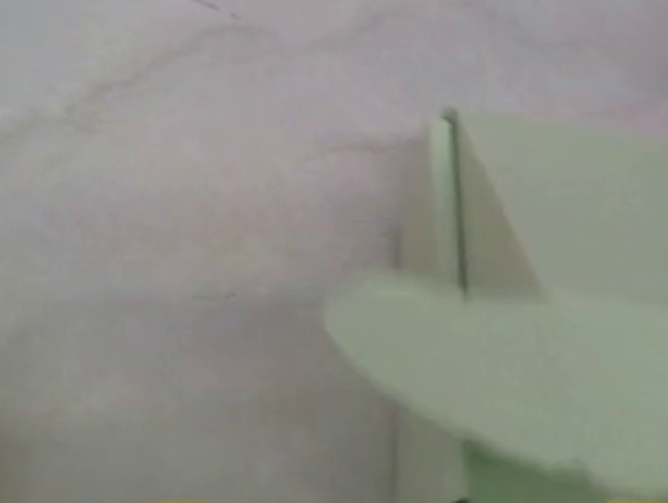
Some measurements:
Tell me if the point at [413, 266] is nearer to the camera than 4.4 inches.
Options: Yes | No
No
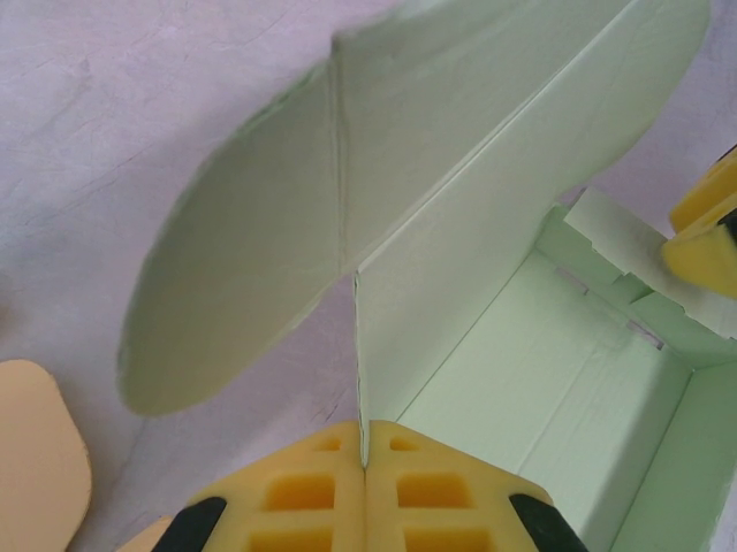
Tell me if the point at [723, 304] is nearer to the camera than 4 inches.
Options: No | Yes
No
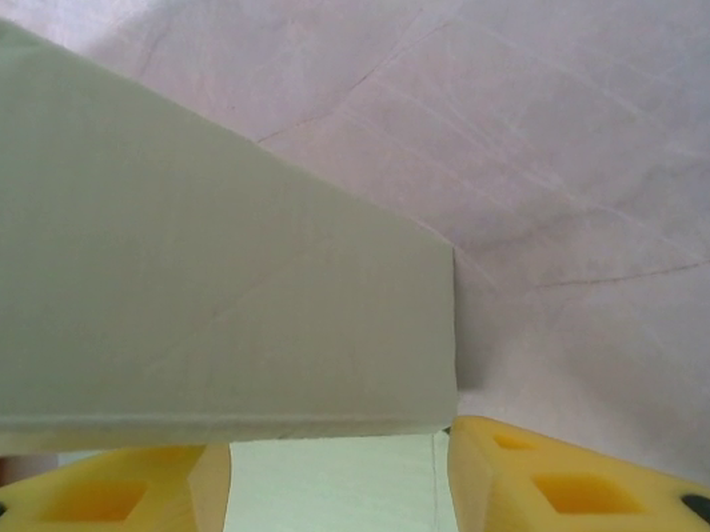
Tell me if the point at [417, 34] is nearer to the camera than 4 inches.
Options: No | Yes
No
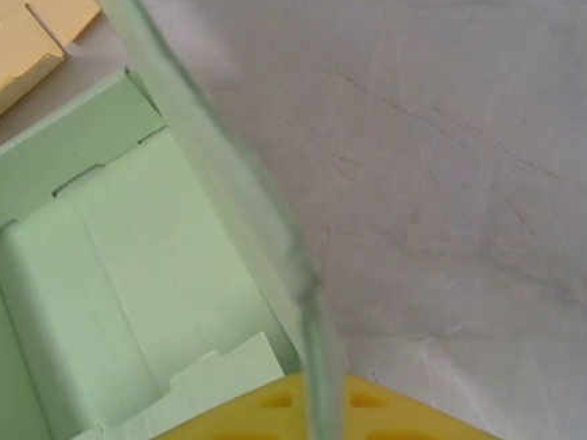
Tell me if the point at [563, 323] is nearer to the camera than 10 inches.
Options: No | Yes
Yes
